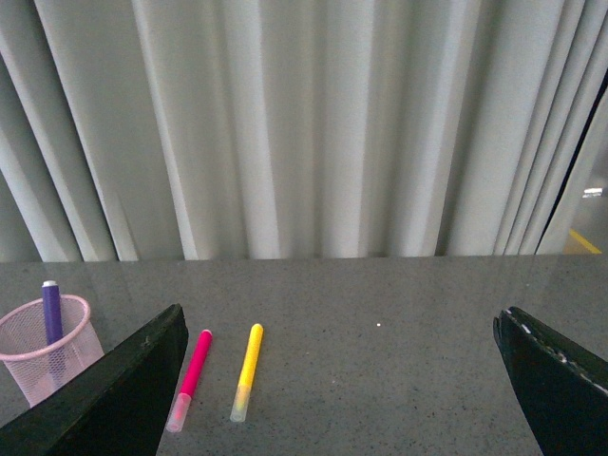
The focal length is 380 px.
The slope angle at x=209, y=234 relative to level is 87 deg.
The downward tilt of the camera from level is 27 deg.
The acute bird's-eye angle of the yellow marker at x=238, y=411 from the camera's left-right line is 86 deg.
